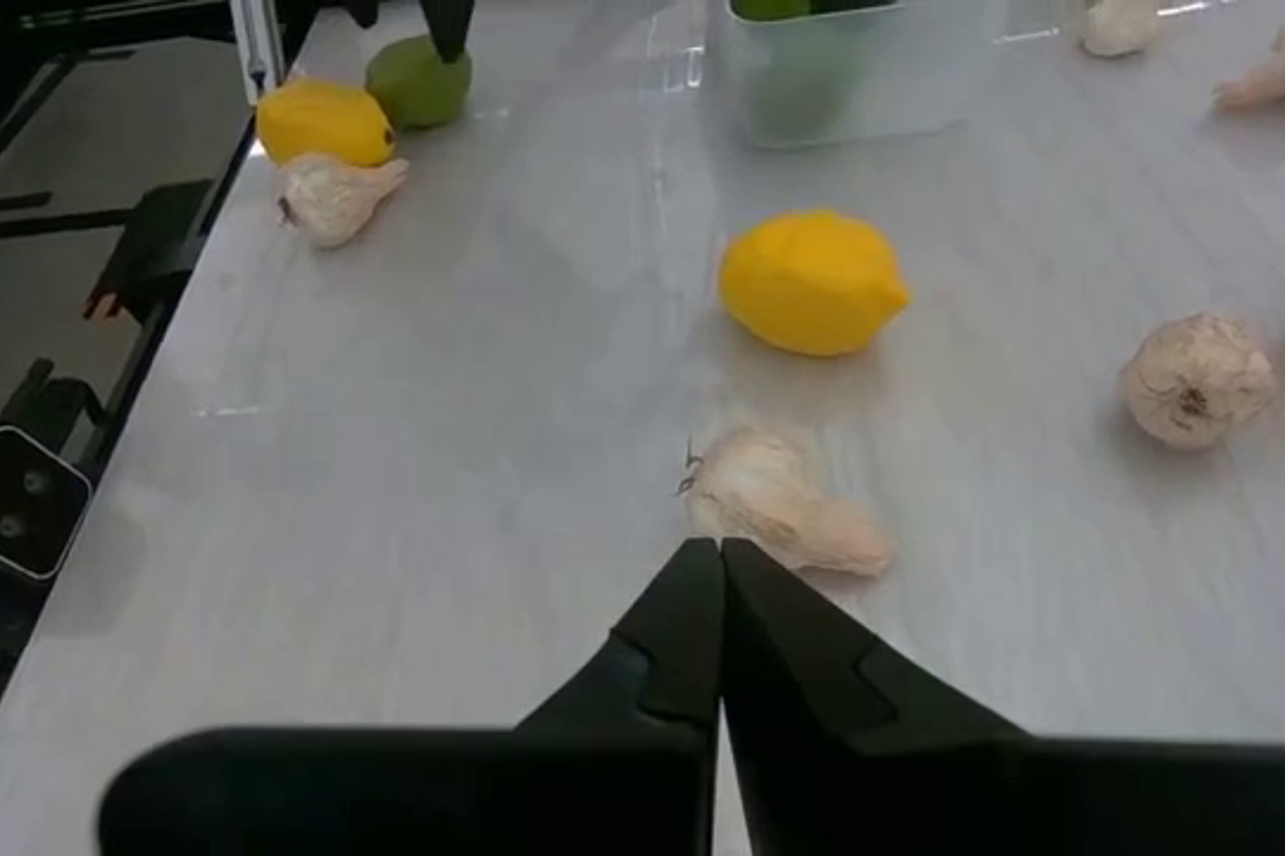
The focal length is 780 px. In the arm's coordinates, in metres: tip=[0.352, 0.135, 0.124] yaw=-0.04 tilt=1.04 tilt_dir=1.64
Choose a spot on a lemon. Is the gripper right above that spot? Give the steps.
Lemon: at (815, 286)
Going straight down, the gripper lands at: (773, 791)
Gap right in the image ~ 0.030 m
Gap up in the image ~ 0.153 m
Image right, in the arm's axes = (cos(yaw), sin(yaw)) = (cos(-0.04), sin(-0.04)) = (0.999, -0.040)
Image up, in the arm's axes = (-sin(yaw), cos(yaw)) = (0.040, 0.999)
Move = gap right * image right + gap up * image up = 0.030 * (0.999, -0.040) + 0.153 * (0.040, 0.999) = (0.036, 0.152) m
Target = tip + move = (0.352, 0.135) + (0.036, 0.152) = (0.388, 0.287) m
Distance to move = sqrt(0.036**2 + 0.152**2) = 0.156 m
Lined up (within 0.02 m)? 0.156 >= 0.02, so no
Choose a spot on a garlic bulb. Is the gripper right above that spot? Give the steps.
Garlic bulb: at (331, 191)
Going straight down, the gripper lands at: (773, 791)
Gap right in the image ~ -0.172 m
Gap up in the image ~ 0.244 m
Image right, in the arm's axes = (cos(yaw), sin(yaw)) = (cos(-0.04), sin(-0.04)) = (0.999, -0.040)
Image up, in the arm's axes = (-sin(yaw), cos(yaw)) = (0.040, 0.999)
Move = gap right * image right + gap up * image up = -0.172 * (0.999, -0.040) + 0.244 * (0.040, 0.999) = (-0.162, 0.251) m
Target = tip + move = (0.352, 0.135) + (-0.162, 0.251) = (0.190, 0.386) m
Distance to move = sqrt((-0.162)**2 + 0.251**2) = 0.299 m
Lined up (within 0.02 m)? 0.299 >= 0.02, so no
